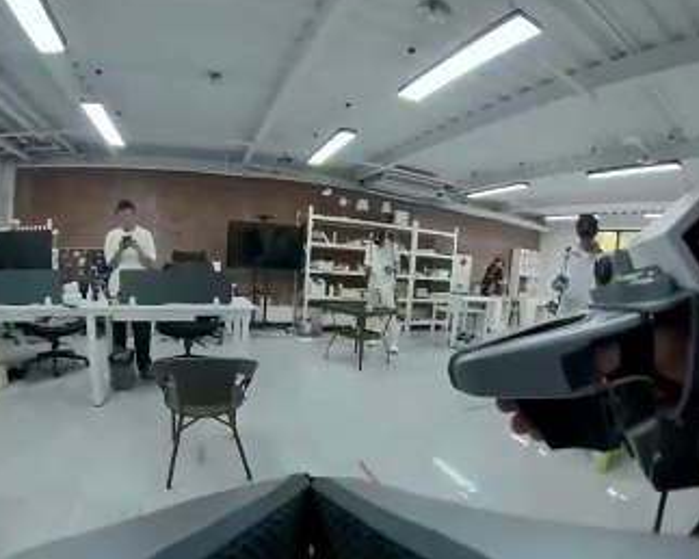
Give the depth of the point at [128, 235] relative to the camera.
8.0 ft

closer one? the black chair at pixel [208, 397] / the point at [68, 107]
The black chair at pixel [208, 397]

